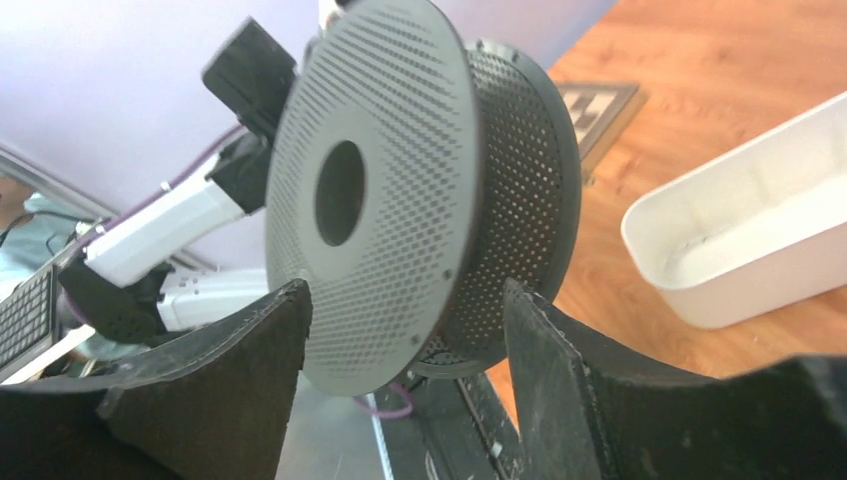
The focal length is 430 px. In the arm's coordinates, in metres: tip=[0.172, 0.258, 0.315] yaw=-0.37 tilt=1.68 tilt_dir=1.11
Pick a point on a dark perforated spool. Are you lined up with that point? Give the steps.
Dark perforated spool: pixel (533, 184)
Where the gripper would land if it went straight down: (425, 307)
Gap right in the picture ≈ 0.045 m
Gap up in the picture ≈ 0.065 m
Picture right, in the arm's axes = (cos(yaw), sin(yaw)) = (cos(-0.37), sin(-0.37)) = (0.932, -0.362)
Picture up, in the arm's axes = (-sin(yaw), cos(yaw)) = (0.362, 0.932)
Move = gap right × picture right + gap up × picture up = 0.045 × (0.932, -0.362) + 0.065 × (0.362, 0.932) = (0.065, 0.044) m
Target = tip + move = (0.172, 0.258) + (0.065, 0.044) = (0.237, 0.302) m
Distance to move = √(0.065² + 0.044²) = 0.078 m
Lined up (within 0.02 m)? 0.078 ≥ 0.02, so no
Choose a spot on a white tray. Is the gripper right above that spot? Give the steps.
White tray: pixel (733, 234)
Where the gripper would land if it went straight down: (425, 307)
Gap right in the picture ≈ 0.132 m
Gap up in the picture ≈ 0.191 m
Picture right, in the arm's axes = (cos(yaw), sin(yaw)) = (cos(-0.37), sin(-0.37)) = (0.932, -0.362)
Picture up, in the arm's axes = (-sin(yaw), cos(yaw)) = (0.362, 0.932)
Move = gap right × picture right + gap up × picture up = 0.132 × (0.932, -0.362) + 0.191 × (0.362, 0.932) = (0.192, 0.130) m
Target = tip + move = (0.172, 0.258) + (0.192, 0.130) = (0.364, 0.388) m
Distance to move = √(0.192² + 0.130²) = 0.232 m
Lined up (within 0.02 m)? 0.232 ≥ 0.02, so no
